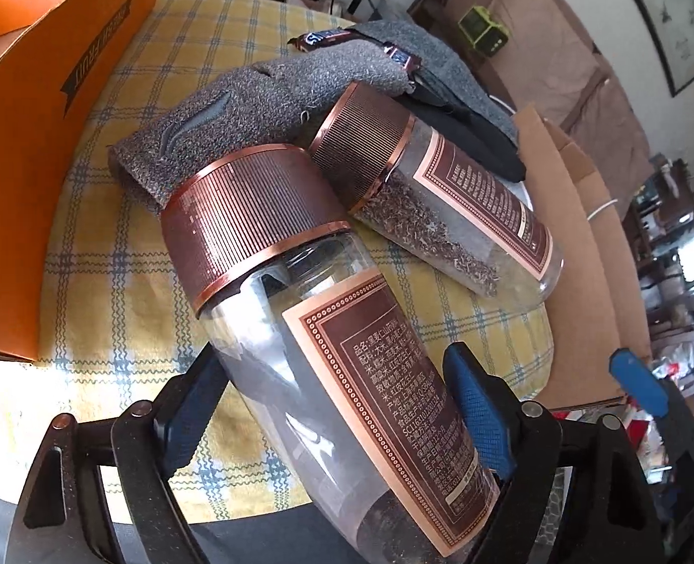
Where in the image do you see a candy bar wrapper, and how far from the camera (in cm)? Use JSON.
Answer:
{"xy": [328, 40], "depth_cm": 20.0}

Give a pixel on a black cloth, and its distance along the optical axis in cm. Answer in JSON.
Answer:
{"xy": [464, 137], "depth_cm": 19.1}

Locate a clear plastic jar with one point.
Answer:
(339, 379)

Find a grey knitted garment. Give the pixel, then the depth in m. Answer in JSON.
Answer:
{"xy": [258, 108], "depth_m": 0.119}

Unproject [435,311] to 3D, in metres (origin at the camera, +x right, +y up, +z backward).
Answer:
(0.053, -0.018, -0.181)

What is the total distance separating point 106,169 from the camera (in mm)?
116

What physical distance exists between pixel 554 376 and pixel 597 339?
0.187ft

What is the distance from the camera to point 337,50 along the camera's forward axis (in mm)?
157

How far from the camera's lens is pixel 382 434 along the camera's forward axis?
73mm

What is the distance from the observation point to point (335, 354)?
0.242ft

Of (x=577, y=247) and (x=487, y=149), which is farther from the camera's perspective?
(x=577, y=247)

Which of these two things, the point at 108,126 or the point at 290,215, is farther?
the point at 108,126

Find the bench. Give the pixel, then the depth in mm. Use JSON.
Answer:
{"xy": [101, 300], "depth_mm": 103}

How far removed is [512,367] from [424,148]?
0.167 meters

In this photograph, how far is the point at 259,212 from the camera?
76 mm

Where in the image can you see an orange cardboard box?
[20,137]

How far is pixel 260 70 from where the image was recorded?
0.135m

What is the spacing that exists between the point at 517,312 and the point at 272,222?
0.212m

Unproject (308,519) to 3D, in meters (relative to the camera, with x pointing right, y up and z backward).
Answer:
(-0.018, -0.122, -0.124)

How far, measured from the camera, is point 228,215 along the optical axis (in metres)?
0.075

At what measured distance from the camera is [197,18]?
172mm

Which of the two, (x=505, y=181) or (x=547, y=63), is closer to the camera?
(x=505, y=181)

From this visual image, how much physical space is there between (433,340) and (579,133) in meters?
1.347
